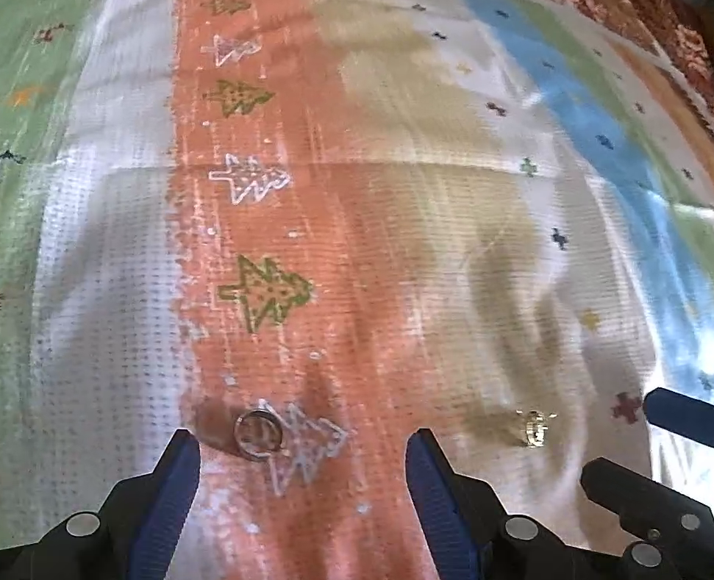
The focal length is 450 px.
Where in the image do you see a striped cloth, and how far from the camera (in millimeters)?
(118, 256), 182 millimeters

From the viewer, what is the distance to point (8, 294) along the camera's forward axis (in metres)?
0.16

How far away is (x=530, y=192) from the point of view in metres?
0.29

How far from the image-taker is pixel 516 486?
0.19m

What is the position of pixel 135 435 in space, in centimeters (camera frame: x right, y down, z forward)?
(-8.3, 5.4, 14.9)

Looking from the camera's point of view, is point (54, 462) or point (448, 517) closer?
point (448, 517)

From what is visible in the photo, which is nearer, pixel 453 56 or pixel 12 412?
pixel 12 412

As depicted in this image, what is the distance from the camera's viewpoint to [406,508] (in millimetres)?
169

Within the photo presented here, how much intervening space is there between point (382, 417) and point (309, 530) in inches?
2.24

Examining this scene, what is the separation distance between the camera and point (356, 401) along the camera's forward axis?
18.7 centimetres

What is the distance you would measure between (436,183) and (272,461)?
0.18m

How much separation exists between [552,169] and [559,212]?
4.3 centimetres

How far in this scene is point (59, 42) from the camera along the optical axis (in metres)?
0.25

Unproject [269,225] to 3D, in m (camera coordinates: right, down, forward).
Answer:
(-0.043, -0.032, 0.218)

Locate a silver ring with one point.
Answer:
(256, 433)

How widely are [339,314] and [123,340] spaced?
9.6 cm

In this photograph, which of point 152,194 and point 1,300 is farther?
point 152,194

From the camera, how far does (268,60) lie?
285 mm

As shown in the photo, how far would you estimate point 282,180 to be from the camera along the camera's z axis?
0.771 ft
